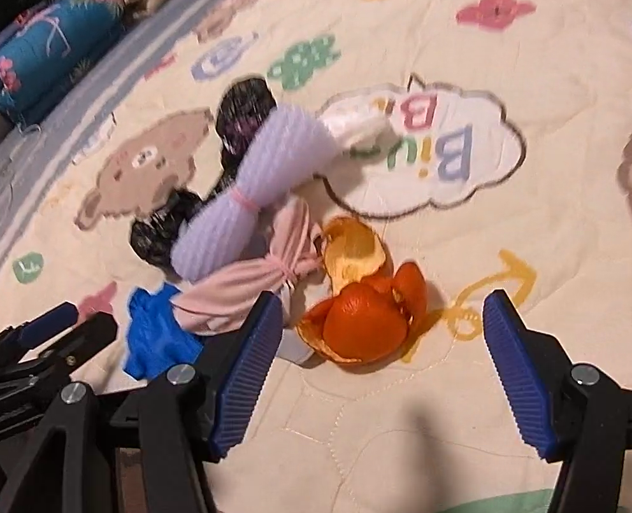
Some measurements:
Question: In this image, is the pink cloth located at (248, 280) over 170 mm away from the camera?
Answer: Yes

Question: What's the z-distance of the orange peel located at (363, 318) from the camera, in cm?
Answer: 19.6 cm

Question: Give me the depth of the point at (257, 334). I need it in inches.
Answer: 4.2 in

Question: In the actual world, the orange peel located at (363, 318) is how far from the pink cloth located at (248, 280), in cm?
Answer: 9.6 cm

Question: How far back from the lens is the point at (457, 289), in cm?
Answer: 21.0 cm

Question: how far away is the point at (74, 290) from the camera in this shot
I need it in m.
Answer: 0.387 m

